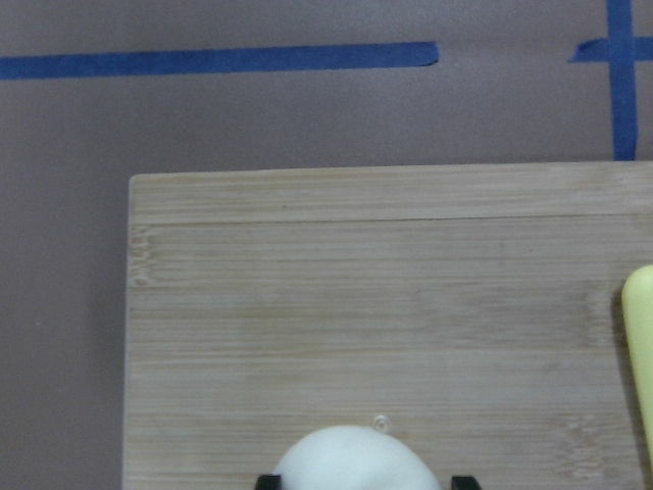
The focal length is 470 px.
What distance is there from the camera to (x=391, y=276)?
0.547 feet

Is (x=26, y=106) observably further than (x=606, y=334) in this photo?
Yes

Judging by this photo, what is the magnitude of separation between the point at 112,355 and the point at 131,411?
2.8 centimetres

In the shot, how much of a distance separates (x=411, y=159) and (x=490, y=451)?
0.359 feet

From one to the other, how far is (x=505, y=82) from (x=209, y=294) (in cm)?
14.1

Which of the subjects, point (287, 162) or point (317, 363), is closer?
point (317, 363)

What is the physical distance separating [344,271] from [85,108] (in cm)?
12.6

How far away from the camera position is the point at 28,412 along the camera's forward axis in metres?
0.18

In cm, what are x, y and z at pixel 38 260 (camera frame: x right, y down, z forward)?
(-11.6, 0.7, 18.9)

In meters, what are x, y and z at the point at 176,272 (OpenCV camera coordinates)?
(-0.055, 0.010, 0.170)

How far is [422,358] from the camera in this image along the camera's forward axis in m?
0.16

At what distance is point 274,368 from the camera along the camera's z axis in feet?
0.55

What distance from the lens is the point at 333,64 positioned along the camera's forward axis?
19.0cm

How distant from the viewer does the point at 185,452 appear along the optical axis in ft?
0.54

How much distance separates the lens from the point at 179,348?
0.551ft

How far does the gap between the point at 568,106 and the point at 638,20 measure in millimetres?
45

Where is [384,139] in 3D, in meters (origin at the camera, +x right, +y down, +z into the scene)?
(0.022, -0.041, 0.187)

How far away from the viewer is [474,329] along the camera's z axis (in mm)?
164

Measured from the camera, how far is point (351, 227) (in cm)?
16.9

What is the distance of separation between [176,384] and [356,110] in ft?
0.41
